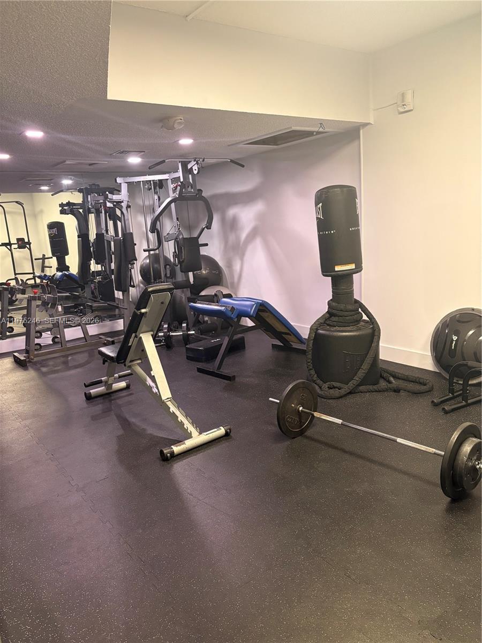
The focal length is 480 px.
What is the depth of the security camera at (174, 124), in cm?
368.4
